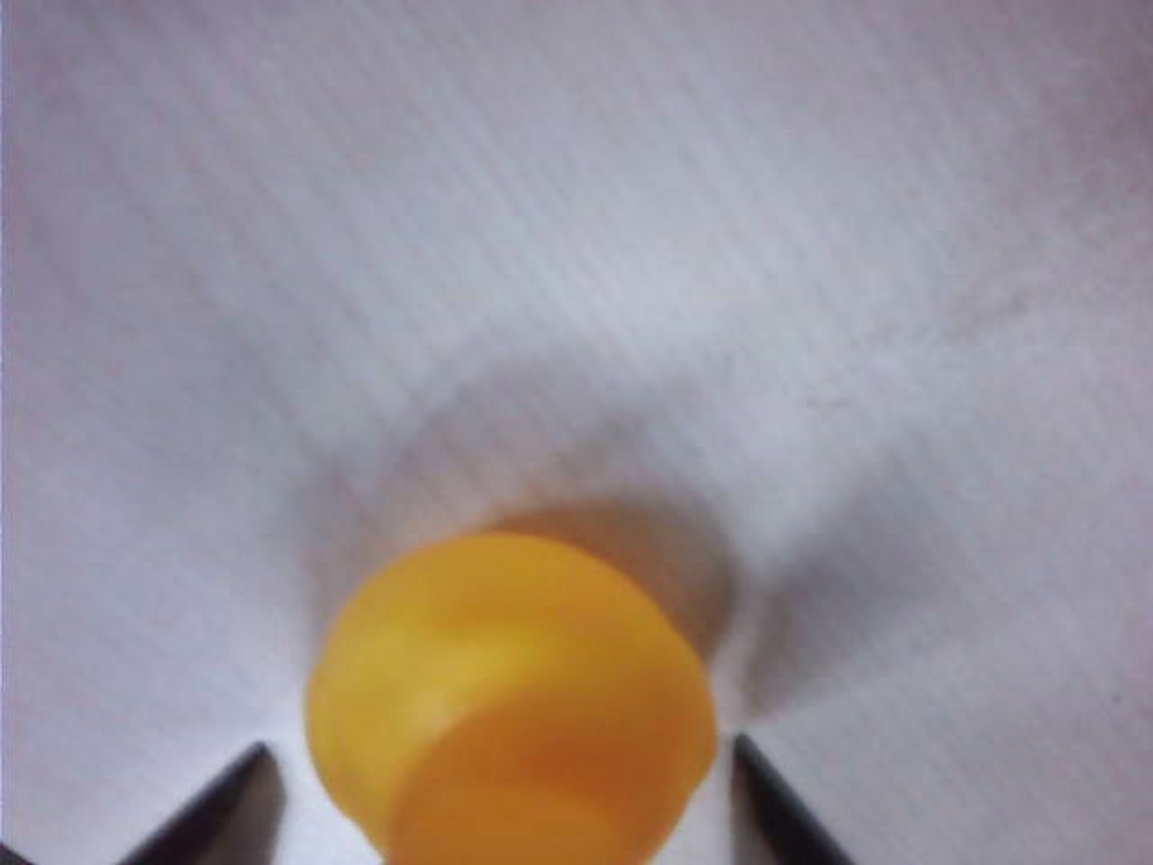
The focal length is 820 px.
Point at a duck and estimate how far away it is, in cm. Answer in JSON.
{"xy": [514, 692], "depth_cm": 8.0}
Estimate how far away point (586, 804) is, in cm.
7.7
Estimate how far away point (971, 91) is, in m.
0.08
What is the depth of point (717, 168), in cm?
8.1
